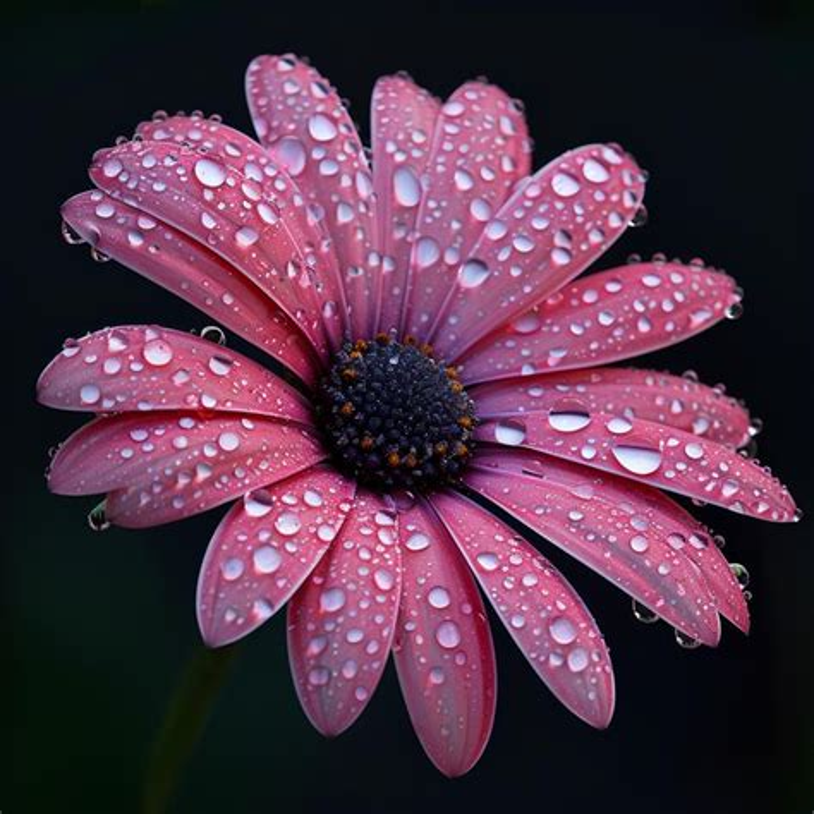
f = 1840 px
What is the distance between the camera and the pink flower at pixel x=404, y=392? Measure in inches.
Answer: 5.7in, roughly.
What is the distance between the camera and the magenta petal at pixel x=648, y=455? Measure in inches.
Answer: 5.5in, roughly.
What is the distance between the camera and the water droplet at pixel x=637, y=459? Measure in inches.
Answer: 5.5in, roughly.
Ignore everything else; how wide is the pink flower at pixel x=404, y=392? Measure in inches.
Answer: About 2.4in across.
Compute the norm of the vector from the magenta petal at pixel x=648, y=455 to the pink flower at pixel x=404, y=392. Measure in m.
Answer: About 0.020m.
